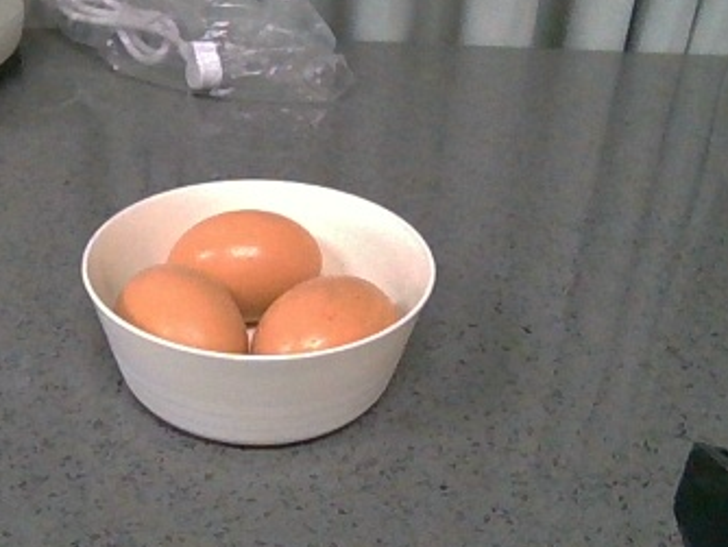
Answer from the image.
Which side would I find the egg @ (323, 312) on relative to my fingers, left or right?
Right
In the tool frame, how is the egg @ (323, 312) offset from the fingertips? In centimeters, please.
1.7 cm to the right, 7.6 cm down, 15.2 cm forward
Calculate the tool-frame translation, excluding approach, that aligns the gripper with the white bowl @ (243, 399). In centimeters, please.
0.8 cm to the left, 9.3 cm down
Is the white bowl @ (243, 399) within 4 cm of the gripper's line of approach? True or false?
False
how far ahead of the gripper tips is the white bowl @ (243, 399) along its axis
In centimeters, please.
13.1 cm
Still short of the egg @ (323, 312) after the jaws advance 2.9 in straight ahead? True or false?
True
